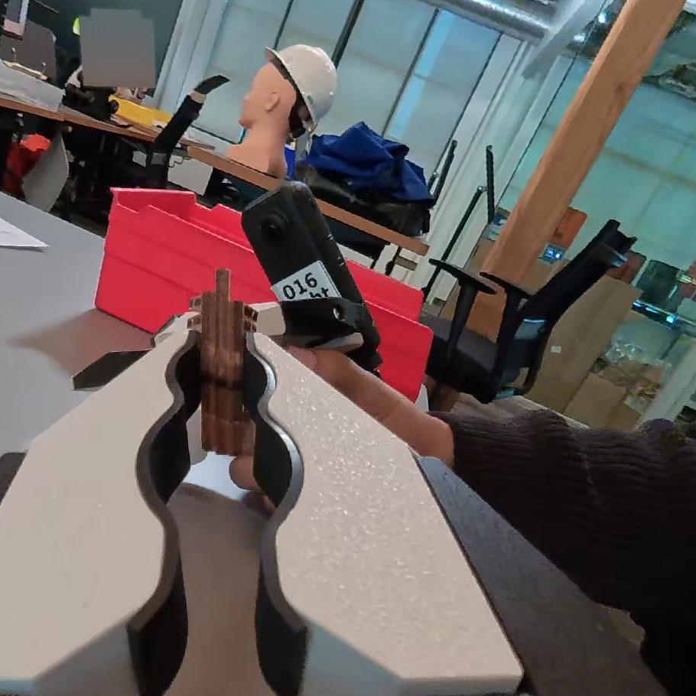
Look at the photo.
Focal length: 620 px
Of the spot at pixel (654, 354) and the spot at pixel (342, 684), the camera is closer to the spot at pixel (342, 684).
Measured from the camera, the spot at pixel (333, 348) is 324 mm away.
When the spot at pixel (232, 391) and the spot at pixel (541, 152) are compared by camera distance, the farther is the spot at pixel (541, 152).
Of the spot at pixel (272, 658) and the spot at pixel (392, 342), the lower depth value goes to the spot at pixel (272, 658).
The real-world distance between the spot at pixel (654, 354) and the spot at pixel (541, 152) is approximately 1711 mm.
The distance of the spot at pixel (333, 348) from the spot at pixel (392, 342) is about 171 mm.
